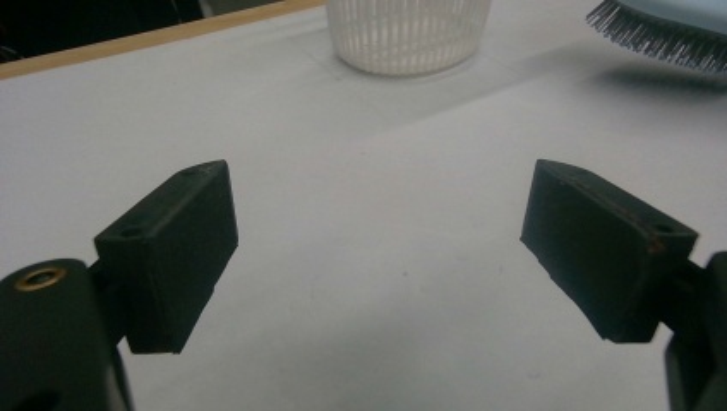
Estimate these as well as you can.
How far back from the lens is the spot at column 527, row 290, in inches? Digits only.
6.3

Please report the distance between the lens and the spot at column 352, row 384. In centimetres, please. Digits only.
13.4

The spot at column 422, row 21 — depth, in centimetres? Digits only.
25.4

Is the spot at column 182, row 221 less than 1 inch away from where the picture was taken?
no

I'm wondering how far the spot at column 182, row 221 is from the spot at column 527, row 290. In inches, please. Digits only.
5.5

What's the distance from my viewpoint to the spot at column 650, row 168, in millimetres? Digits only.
210

